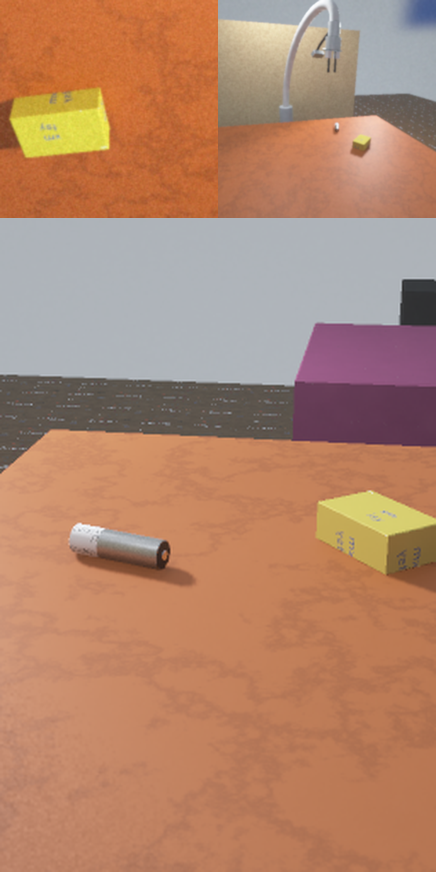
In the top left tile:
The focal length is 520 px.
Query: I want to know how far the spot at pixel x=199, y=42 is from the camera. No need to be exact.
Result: I'd say 0.42 metres.
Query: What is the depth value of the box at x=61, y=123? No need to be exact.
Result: Around 0.45 metres.
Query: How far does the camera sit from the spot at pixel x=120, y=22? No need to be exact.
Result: Close to 0.41 metres.
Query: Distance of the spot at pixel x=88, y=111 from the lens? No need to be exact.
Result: Roughly 0.44 metres.
